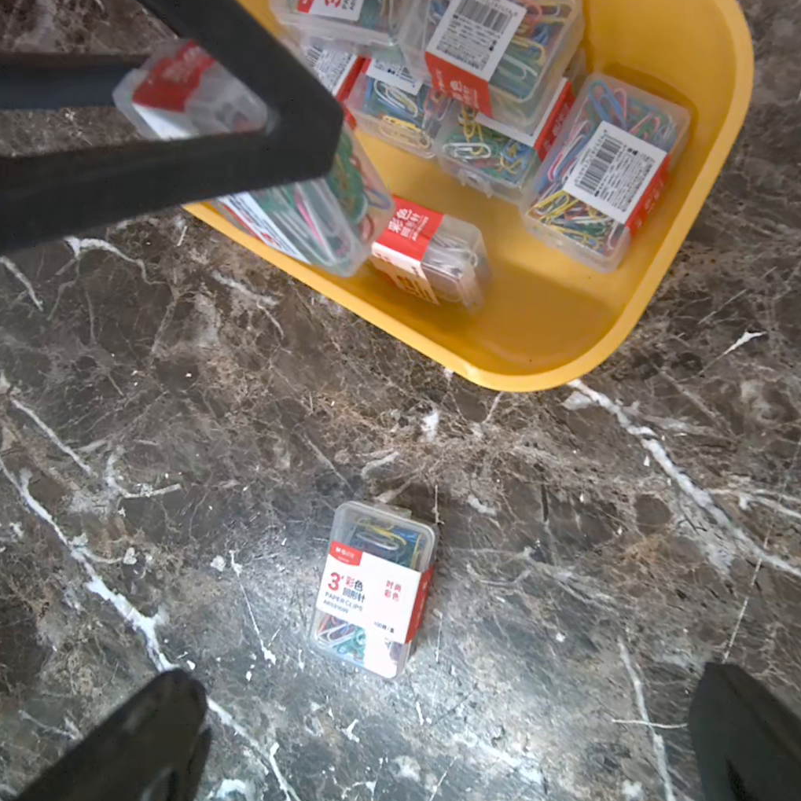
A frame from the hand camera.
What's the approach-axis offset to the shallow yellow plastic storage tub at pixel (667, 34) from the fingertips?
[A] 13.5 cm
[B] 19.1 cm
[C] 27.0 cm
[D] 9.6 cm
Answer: B
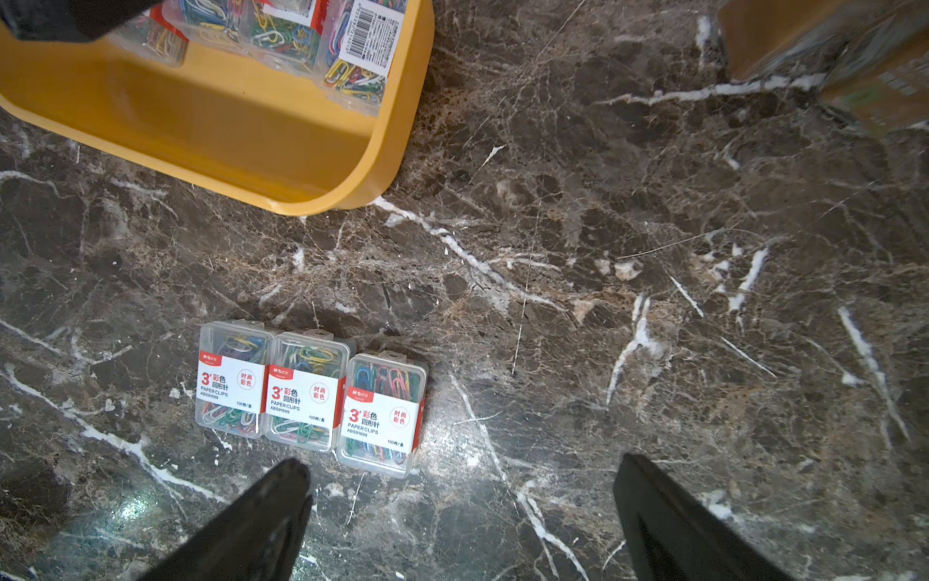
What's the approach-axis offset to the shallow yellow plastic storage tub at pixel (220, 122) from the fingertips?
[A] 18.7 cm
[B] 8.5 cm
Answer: A
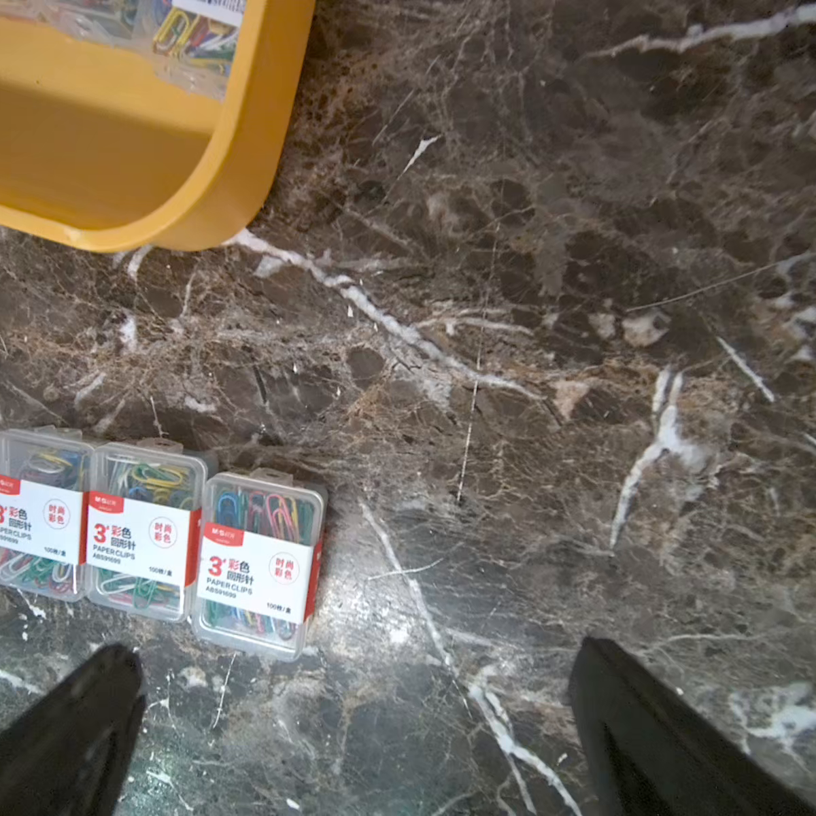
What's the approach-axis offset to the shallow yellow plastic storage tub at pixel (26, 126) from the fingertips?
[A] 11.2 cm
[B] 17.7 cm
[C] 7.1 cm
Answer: B
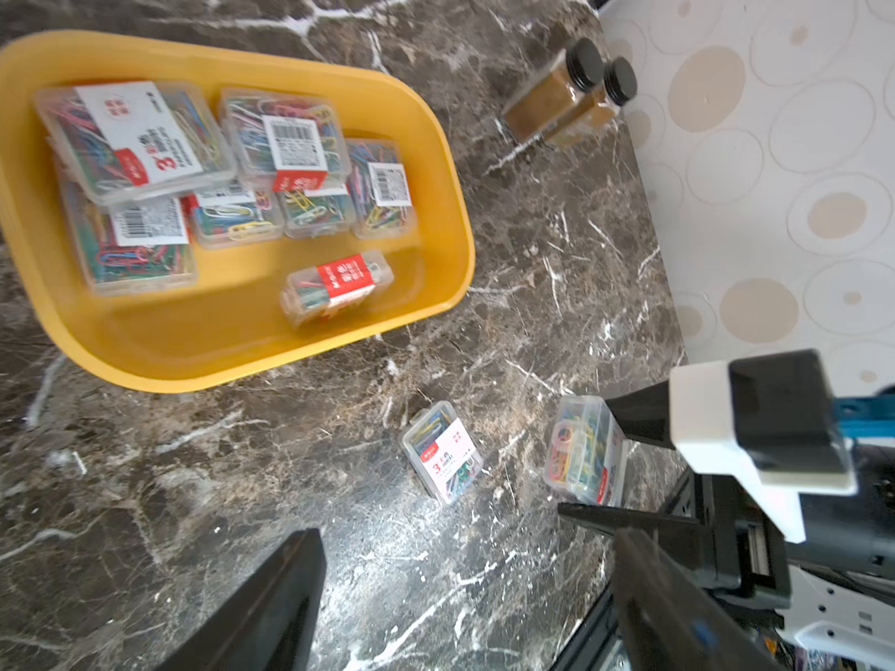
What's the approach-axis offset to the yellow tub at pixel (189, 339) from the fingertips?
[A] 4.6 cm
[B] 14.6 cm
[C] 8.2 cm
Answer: B
